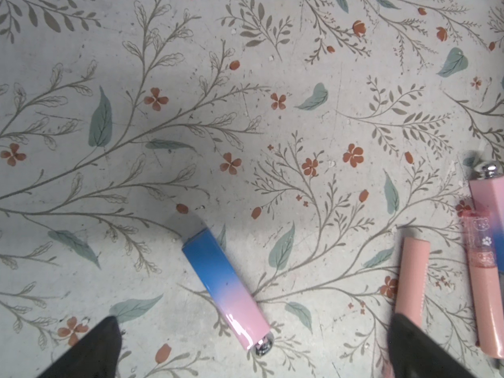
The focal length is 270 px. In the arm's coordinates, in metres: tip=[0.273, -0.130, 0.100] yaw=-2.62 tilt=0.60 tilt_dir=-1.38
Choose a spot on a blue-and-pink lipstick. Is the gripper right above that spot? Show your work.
Blue-and-pink lipstick: at (226, 289)
Where the gripper would land: (227, 279)
Gap right in the picture ≈ -0.001 m
Gap up in the picture ≈ -0.006 m
Picture right, in the arm's axes = (cos(yaw), sin(yaw)) = (cos(-2.62), sin(-2.62)) = (-0.867, -0.498)
Picture up, in the arm's axes = (-sin(yaw), cos(yaw)) = (0.498, -0.867)
Move = gap right × picture right + gap up × picture up = -0.001 × (-0.867, -0.498) + (-0.006) × (0.498, -0.867) = (-0.002, 0.006) m
Goal = tip + move = (0.273, -0.130) + (-0.002, 0.006) = (0.271, -0.124) m
Distance to move = √((-0.002)² + 0.006²) = 0.006 m
Lined up (within 0.02 m)? 0.006 < 0.02, so yes
